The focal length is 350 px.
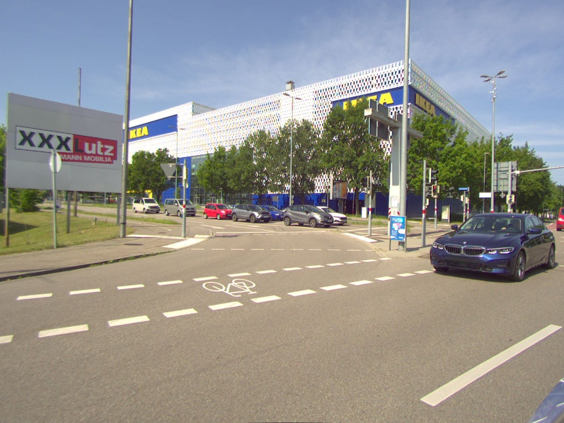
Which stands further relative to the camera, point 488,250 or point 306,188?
point 306,188

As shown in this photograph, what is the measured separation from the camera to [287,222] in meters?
26.7

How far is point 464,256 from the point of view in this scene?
751cm

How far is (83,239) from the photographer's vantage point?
13.3m

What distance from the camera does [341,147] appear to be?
5493cm

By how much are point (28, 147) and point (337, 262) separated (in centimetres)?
1592

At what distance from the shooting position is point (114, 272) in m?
7.94

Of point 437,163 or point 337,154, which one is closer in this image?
point 437,163

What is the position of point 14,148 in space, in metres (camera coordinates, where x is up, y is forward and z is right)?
(2.80, 16.47, -12.38)

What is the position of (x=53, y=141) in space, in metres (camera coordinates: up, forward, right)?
(3.32, 17.51, -11.26)

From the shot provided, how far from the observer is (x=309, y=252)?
1182 cm

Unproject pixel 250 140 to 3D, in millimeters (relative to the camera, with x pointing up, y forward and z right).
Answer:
(14812, 76260, -6864)

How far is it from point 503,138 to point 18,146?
5836 centimetres

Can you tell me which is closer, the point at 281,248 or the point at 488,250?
the point at 488,250

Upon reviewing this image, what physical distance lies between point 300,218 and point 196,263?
17.0 metres

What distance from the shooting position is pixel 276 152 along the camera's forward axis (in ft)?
221

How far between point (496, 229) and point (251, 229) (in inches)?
616

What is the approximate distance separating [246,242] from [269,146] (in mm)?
62541

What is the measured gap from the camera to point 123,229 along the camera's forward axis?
17.2m

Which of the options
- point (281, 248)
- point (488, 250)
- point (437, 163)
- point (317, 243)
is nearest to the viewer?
point (488, 250)

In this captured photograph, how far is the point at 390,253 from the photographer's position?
11.7 m

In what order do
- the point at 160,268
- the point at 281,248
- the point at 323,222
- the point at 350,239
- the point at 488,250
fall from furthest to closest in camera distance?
the point at 323,222
the point at 350,239
the point at 281,248
the point at 160,268
the point at 488,250

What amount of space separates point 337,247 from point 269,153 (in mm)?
59348
